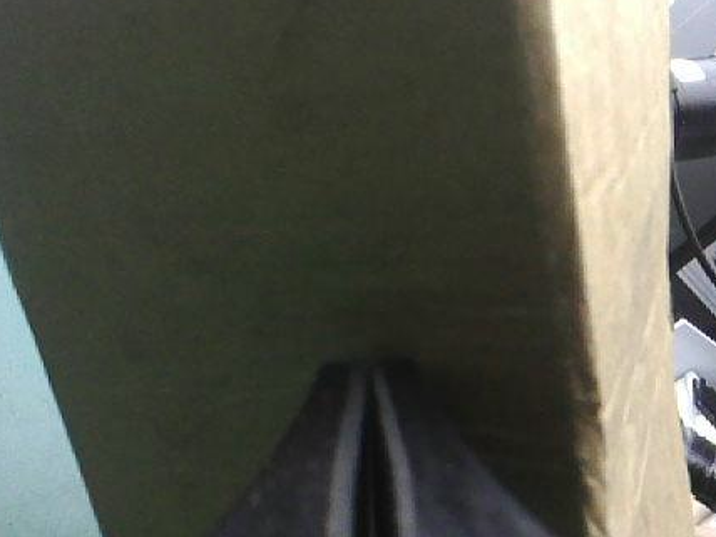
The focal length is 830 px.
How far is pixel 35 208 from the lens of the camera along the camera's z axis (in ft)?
0.428

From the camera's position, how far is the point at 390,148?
100 mm

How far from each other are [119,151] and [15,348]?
0.433m

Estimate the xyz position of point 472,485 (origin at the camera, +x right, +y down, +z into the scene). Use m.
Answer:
(0.011, 0.021, 0.084)

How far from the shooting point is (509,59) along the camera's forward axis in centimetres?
9.0

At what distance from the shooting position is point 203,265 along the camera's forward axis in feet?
0.399

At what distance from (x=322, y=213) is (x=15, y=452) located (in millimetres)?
417

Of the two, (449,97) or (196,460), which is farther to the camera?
(196,460)

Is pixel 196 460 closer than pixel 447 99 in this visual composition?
No

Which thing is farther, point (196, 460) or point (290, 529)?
point (196, 460)

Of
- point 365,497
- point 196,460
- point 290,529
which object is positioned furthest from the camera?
point 196,460

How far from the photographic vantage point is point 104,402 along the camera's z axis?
14.5 cm

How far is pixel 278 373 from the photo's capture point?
0.125 meters

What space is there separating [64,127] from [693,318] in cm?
231.9

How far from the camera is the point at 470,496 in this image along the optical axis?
0.083 meters

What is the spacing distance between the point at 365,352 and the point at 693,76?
473 millimetres

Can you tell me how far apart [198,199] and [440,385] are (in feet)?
0.139

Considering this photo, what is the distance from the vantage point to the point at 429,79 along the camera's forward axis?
0.309 feet

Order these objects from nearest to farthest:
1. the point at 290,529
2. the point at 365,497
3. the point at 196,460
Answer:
1. the point at 290,529
2. the point at 365,497
3. the point at 196,460

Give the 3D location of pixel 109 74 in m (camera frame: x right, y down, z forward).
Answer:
(-0.034, -0.027, 0.112)

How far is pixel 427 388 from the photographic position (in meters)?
0.115

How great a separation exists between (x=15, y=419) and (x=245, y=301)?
40.8cm

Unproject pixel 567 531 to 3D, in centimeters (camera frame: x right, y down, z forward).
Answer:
(2.9, 3.6, 11.7)
